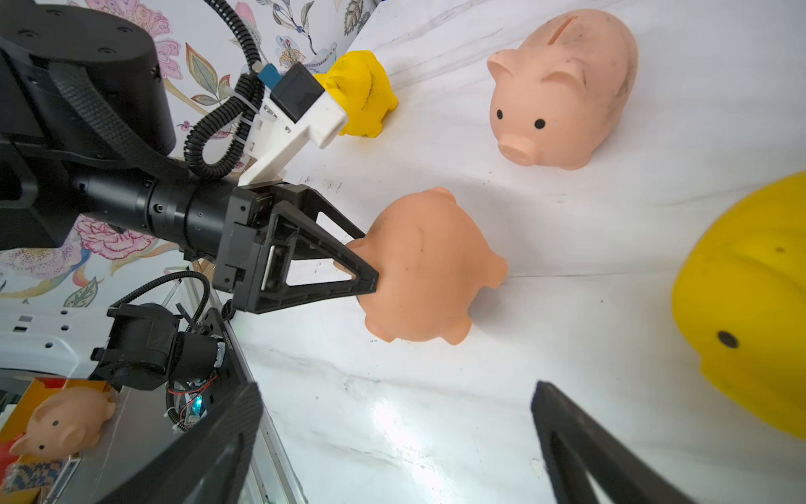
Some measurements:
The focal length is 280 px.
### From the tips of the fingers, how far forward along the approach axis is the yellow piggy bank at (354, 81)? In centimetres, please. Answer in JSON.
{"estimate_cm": 37.7}

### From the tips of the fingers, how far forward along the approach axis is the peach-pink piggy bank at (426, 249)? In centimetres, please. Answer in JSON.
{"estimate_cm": 10.5}

